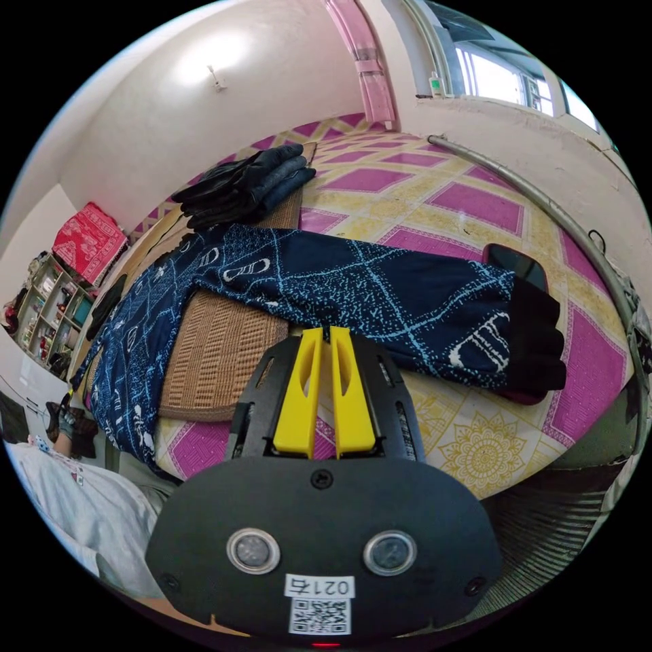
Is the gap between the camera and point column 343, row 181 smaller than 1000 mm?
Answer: Yes.
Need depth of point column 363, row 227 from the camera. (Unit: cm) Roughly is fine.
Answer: ~34 cm.
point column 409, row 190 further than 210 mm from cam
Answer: Yes.
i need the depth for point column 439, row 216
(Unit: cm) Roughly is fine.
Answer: ~32 cm.
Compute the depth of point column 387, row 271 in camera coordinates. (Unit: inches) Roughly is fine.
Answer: ~10 in.
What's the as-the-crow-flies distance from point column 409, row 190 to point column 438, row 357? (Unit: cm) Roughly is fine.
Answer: ~46 cm.
